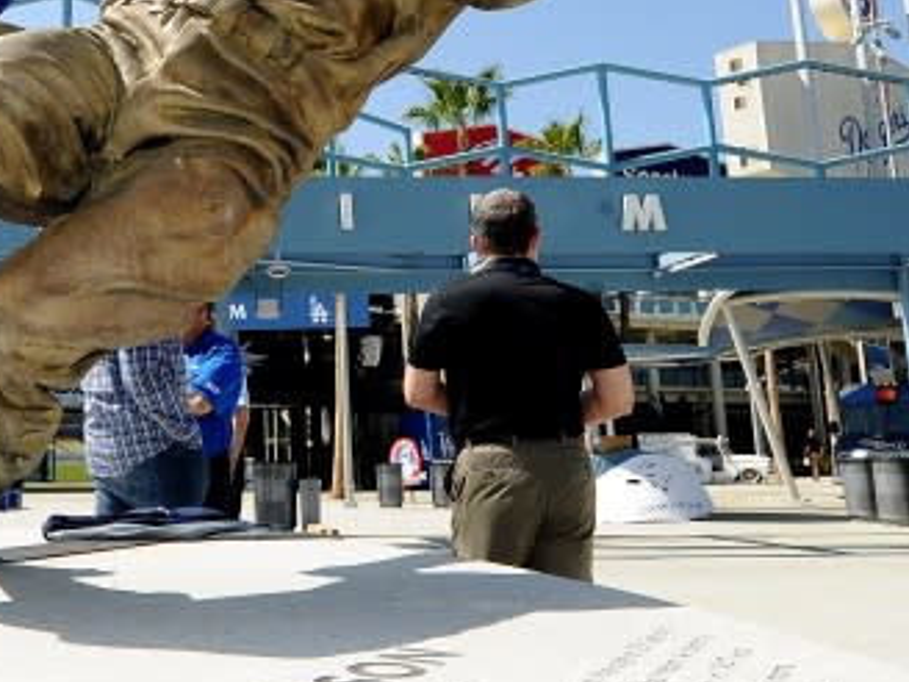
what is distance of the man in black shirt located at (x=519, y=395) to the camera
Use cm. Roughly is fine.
403 centimetres

